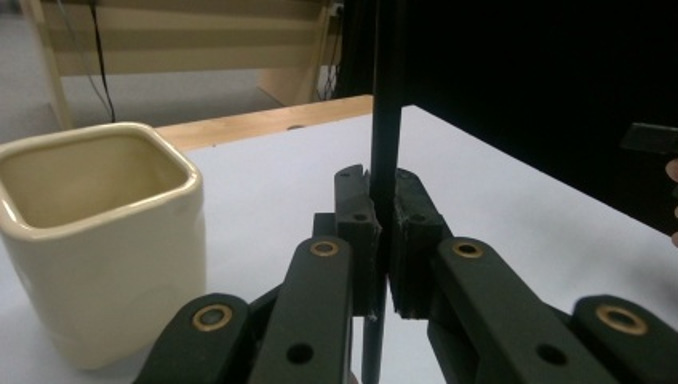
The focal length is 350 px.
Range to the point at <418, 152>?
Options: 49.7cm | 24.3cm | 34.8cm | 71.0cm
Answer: 49.7cm
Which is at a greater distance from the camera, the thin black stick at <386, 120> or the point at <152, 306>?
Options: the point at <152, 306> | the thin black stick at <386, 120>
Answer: the point at <152, 306>
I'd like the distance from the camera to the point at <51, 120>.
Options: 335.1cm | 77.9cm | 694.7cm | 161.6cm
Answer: 161.6cm
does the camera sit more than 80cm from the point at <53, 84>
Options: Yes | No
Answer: Yes
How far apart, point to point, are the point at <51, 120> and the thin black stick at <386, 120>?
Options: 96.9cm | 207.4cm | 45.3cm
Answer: 207.4cm
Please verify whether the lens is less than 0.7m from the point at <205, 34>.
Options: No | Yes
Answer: No
